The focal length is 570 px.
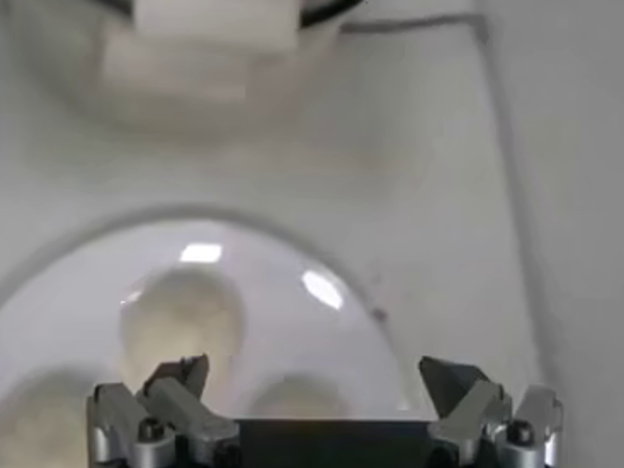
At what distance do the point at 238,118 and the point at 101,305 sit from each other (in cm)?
17.5

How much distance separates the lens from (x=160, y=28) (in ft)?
0.973

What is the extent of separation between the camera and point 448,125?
0.493 metres

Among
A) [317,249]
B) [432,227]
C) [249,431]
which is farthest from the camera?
[432,227]

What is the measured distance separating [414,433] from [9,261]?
0.306 metres

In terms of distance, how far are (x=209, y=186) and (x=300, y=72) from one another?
128 millimetres

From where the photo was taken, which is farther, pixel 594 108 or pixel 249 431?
pixel 594 108

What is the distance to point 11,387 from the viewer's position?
0.330 meters

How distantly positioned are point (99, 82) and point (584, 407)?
1.478 feet

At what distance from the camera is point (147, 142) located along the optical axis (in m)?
0.412

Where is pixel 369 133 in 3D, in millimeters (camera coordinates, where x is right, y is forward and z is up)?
(47, 468, 83)

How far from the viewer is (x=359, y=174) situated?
45.4 centimetres

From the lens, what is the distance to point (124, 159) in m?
0.403

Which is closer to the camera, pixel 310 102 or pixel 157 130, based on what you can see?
pixel 157 130

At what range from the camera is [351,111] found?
0.469 m

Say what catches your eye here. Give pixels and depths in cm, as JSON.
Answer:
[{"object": "bun", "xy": [182, 315], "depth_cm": 38.0}]

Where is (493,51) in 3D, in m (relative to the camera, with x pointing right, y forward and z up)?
(0.169, 0.532, 0.169)

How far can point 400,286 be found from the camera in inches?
17.15
